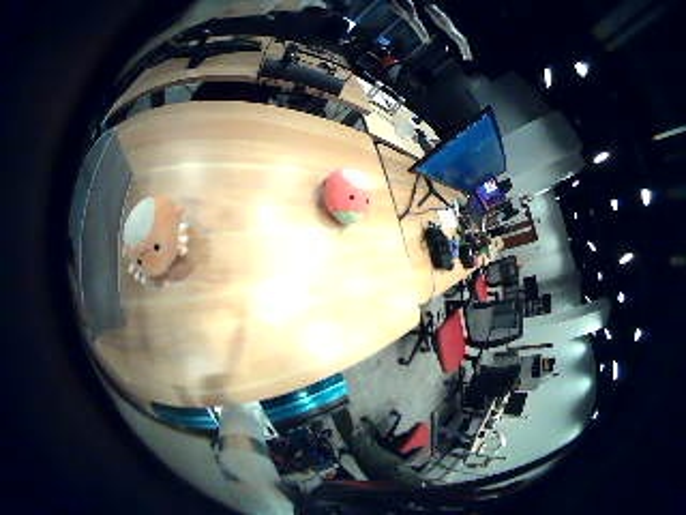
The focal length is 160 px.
The wooden table located at 258,280 and the spot at pixel 487,123: which one is nearer to the camera? Answer: The wooden table located at 258,280.
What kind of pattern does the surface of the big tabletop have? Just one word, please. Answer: Woodgrain
From the camera's point of view, how much farther is the spot at pixel 479,295 than the spot at pixel 361,228? Answer: 110.6 centimeters.
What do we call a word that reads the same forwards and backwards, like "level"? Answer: A word that reads the same in both directions is called a palindrome.
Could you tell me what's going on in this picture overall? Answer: This is a fisheye view of an office or lab, with a light wooden table holding two round plush-like toys, one orange-brown and one pinkish red. Beyond it are a monitor with a blue screen, cluttered desks and several office chairs, some with red seats. Bright lights show against the dark area on the right.
What's the depth to the spot at pixel 294,239? Answer: 32.4 centimeters.
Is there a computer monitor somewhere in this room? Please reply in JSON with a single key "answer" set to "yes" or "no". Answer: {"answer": "yes"}
